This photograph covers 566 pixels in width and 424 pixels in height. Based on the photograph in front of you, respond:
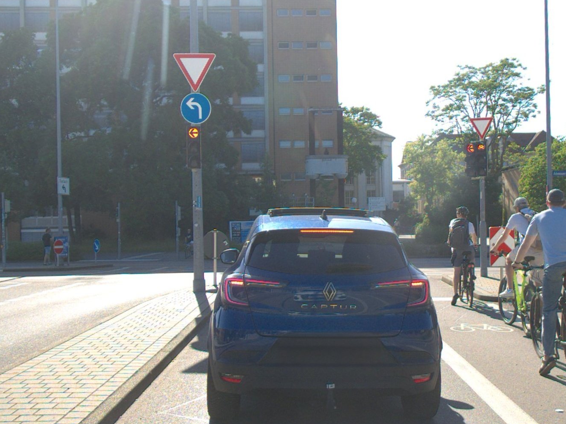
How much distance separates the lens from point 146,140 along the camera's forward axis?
54.1 metres

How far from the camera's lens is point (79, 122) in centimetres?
5188

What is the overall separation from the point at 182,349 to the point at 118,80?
4515 cm

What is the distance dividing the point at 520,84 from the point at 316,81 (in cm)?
2325

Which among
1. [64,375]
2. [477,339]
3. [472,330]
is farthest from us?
[472,330]

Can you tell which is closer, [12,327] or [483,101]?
[12,327]

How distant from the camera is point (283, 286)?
489 centimetres

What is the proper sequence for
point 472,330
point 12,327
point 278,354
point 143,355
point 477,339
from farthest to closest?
1. point 12,327
2. point 472,330
3. point 477,339
4. point 143,355
5. point 278,354

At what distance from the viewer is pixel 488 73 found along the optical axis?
6452cm

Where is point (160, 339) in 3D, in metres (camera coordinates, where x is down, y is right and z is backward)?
(1.45, -1.45, -8.29)

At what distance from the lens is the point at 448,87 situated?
65693mm

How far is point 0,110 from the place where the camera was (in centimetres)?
5109

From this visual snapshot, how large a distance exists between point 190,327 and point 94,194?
44147 mm

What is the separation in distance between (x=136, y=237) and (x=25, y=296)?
47916 millimetres

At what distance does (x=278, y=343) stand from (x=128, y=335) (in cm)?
419

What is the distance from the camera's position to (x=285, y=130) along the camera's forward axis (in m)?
79.7

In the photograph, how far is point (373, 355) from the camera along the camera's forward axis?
4766 mm

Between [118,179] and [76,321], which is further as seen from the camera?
[118,179]

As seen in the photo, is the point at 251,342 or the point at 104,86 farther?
the point at 104,86

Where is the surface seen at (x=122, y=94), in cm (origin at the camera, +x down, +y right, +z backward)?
(-831, -1190, -5228)

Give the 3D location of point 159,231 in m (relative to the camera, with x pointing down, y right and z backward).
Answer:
(1.52, -10.08, -57.32)

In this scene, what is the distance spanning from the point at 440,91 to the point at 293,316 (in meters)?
67.0

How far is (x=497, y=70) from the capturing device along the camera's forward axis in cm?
6410
